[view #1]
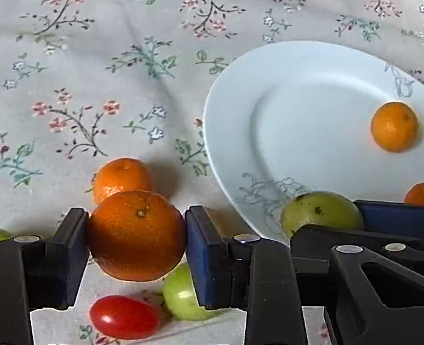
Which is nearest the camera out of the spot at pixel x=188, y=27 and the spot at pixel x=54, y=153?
the spot at pixel x=54, y=153
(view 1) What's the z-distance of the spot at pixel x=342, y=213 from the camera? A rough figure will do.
19cm
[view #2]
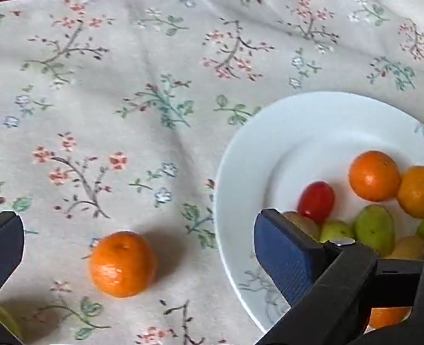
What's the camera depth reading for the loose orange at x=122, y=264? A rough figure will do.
22cm
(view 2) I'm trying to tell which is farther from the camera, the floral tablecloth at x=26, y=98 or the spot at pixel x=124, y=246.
the floral tablecloth at x=26, y=98
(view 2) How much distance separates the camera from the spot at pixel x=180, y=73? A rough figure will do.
33cm
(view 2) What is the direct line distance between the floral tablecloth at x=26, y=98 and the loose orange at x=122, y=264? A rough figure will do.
14cm
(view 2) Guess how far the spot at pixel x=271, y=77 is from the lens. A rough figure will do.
34cm
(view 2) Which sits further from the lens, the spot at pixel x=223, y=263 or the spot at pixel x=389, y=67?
the spot at pixel x=389, y=67
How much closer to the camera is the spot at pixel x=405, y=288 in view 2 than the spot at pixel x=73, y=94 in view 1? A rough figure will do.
20cm
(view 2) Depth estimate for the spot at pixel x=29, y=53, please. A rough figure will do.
30cm
